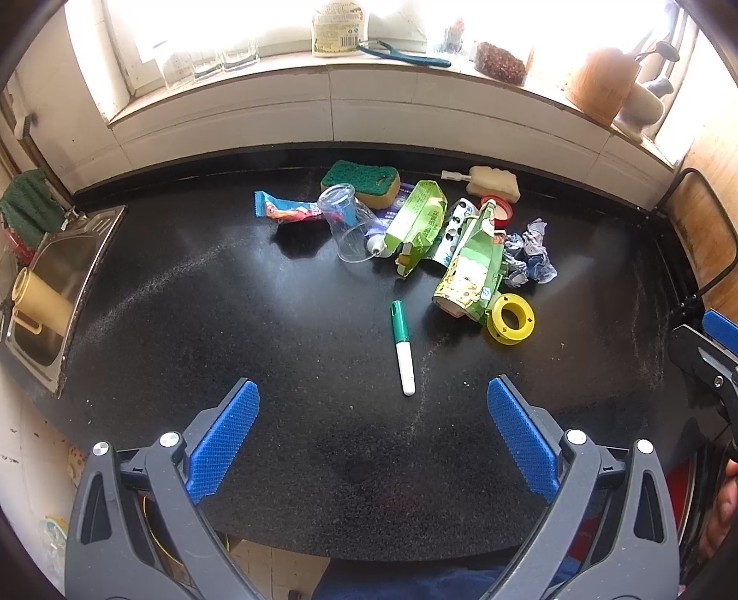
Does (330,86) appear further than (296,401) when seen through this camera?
Yes

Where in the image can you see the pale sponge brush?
(491, 181)

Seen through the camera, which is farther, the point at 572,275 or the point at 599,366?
the point at 572,275

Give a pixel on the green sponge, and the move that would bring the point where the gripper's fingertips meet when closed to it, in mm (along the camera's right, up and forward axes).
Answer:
(362, 181), offset (-10, 193, 227)

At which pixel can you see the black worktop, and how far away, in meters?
[231, 299], 0.312 meters

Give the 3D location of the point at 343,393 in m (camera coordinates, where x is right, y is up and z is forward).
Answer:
(-0.026, -0.093, 0.269)

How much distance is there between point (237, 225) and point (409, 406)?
32.8 centimetres

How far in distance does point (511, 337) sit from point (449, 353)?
0.071 m

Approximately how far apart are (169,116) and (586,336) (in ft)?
2.354

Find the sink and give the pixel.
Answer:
[68,258]

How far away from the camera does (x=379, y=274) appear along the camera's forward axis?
1.082 ft

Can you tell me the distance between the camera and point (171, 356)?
27.7 centimetres

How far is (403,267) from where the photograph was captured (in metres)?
0.309

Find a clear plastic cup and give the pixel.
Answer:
(346,221)

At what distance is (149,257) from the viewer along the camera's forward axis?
34.2 centimetres

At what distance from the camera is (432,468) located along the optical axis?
235 mm

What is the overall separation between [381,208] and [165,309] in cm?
32.0

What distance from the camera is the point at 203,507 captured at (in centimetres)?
20.2

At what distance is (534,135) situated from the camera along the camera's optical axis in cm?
32.8

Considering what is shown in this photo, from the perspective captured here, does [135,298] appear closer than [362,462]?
No

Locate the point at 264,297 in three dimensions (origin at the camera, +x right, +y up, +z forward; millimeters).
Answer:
(-123, 2, 314)

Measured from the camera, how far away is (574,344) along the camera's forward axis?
291mm

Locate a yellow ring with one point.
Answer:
(511, 319)
